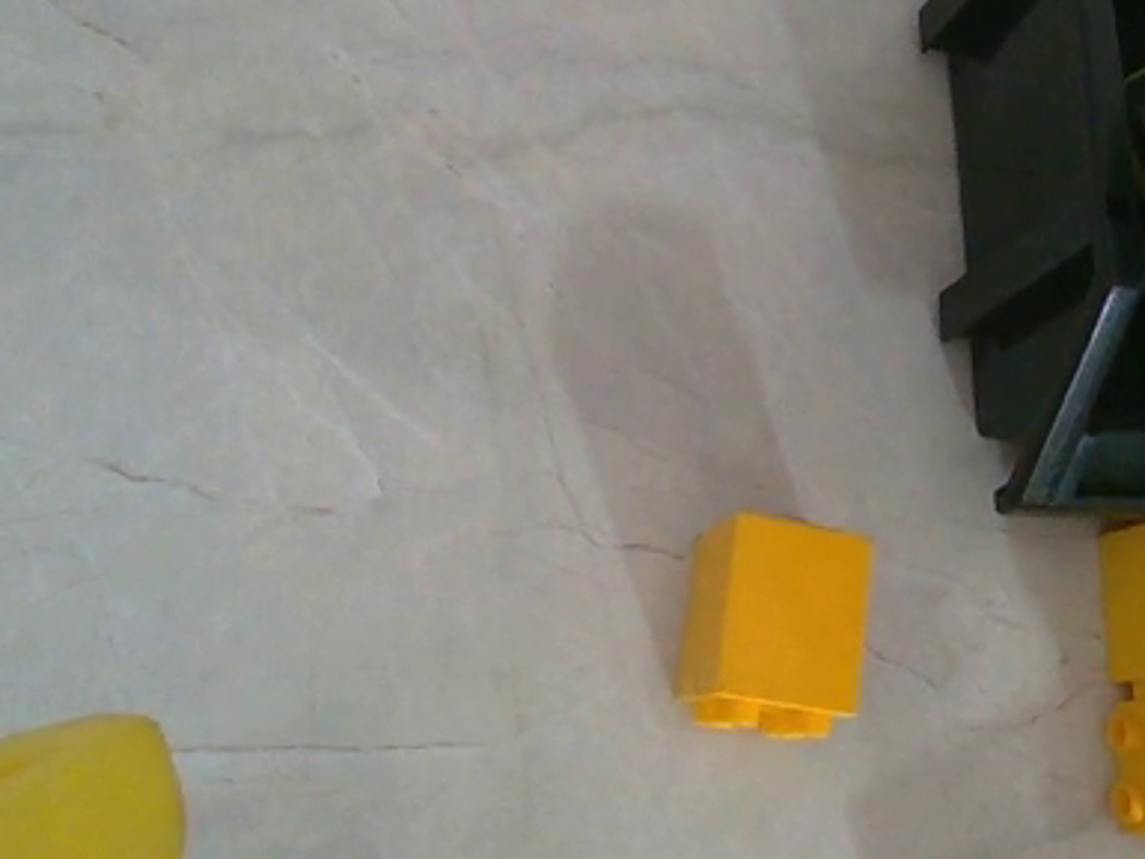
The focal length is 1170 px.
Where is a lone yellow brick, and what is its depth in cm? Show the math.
Position in the image: (777, 622)
Opposite edges: (764, 731), (787, 518)
Size in pixels = √((787 − 764)² + (731 − 518)²) = 214 px
True size ≈ 4.7 cm
Depth = focal length × true size / size in pixels = 1170 × 4.7 / 214 = 25.7 cm
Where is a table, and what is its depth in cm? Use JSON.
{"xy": [263, 63], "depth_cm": 27.8}
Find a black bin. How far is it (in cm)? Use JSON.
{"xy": [1024, 182], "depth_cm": 29.4}
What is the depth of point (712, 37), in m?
0.324
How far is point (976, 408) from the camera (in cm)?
31.2
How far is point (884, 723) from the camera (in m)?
0.277
